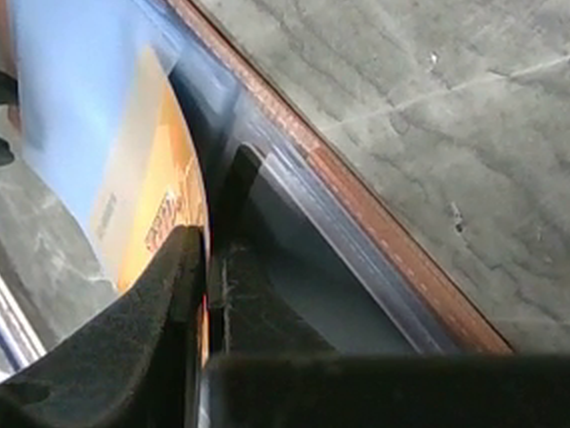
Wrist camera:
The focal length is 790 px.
**how far the spot at pixel (x=185, y=195) from the spot at pixel (x=123, y=183)
(1) 32 mm (2) 46 mm**
1

**Depth of the spot at pixel (x=321, y=109) from the viewer?
(1) 73 mm (2) 127 mm**
2

**What's the z-distance of the spot at pixel (x=185, y=195) from the camera?
(1) 79 mm (2) 158 mm**
2

**Find the distance between the spot at pixel (x=59, y=323) and the camera.
(1) 315 mm (2) 80 mm (3) 159 mm**
1

